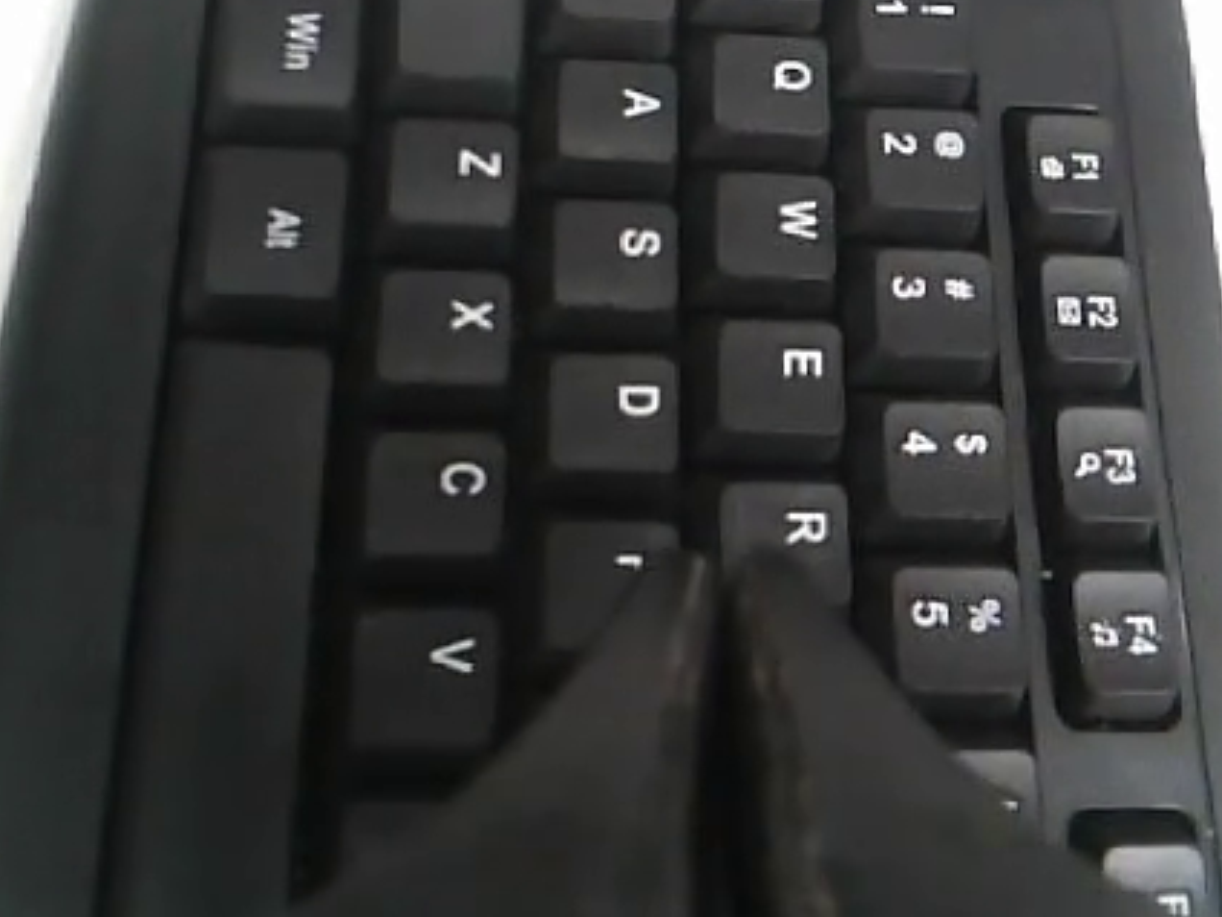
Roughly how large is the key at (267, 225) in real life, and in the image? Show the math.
Real size: about 2.1 cm
Edge pixels: (258, 326), (275, 148)
Apparent size = sqrt((275 - 258)^2 + (326 - 148)^2) = 179 px
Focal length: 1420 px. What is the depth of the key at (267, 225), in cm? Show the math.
Distance = focal length * real size / apparent size = 1420 * 2.1 / 179 = 16.7 cm
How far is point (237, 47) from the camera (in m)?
0.17
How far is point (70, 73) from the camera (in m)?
0.17
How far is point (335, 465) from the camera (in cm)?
15.4
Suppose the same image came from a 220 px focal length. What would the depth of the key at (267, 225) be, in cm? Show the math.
Distance = focal length * real size / apparent size = 220 * 2.1 / 179 = 2.6 cm
